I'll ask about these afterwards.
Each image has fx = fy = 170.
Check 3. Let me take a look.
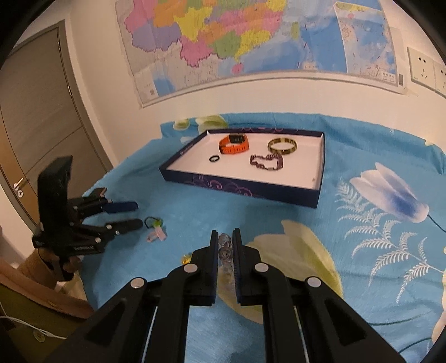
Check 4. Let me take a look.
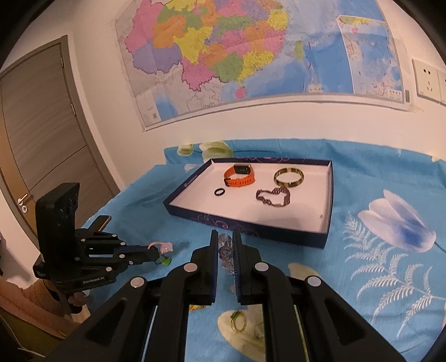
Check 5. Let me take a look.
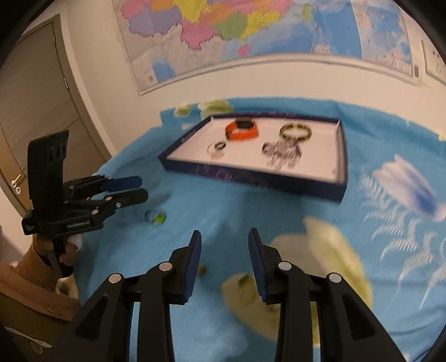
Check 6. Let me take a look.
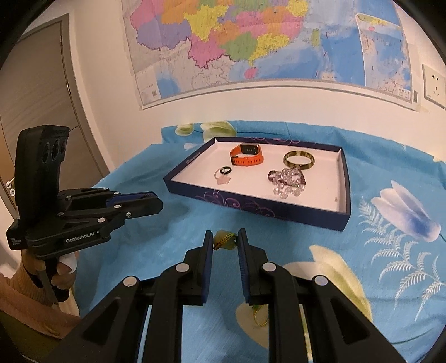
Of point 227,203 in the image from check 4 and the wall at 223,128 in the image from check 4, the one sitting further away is the wall at 223,128 in the image from check 4.
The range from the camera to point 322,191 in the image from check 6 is 23.1 cm.
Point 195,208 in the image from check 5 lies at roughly 21.8 cm from the camera.
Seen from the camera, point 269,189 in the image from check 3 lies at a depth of 22.0 cm.
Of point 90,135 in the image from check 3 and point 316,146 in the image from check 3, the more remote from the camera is point 90,135 in the image from check 3.
